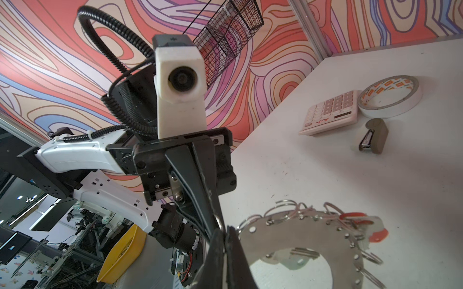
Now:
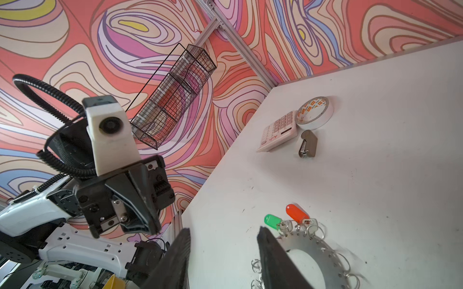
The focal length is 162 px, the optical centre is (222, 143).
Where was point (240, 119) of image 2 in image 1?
[277, 93]
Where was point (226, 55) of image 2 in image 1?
[275, 9]
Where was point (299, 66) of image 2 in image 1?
[372, 31]
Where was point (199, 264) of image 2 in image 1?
hidden
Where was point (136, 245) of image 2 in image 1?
[162, 206]
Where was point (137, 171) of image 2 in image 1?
moved
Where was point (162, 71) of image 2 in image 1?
[198, 24]
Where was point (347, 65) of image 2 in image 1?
[453, 33]
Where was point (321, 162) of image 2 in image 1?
[391, 162]
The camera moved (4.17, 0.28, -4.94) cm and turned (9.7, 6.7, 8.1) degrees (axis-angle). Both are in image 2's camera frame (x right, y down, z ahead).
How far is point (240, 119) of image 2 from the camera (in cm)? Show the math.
Same point in image 1: (277, 93)
Lens distortion: small
Without the rotation = (277, 93) rotated by (-9.7, -6.7, -8.1) degrees = (250, 117)
Shift in x = 250 - 240 = 10 px
Pixels from centre = 250 - 222 = 28 px
Depth = (focal length · move right - pixels from centre · move ahead) / shift = (162 · 4.17 - 28 · (-4.94)) / 10 = (675.54 - (-138.32)) / 10 = 813.86 / 10 = 81.4 cm
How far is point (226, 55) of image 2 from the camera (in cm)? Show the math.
Same point in image 1: (275, 9)
Lens distortion: small, but non-square pixels can throw off triangulation
Estimated depth ≈ 73.6 cm
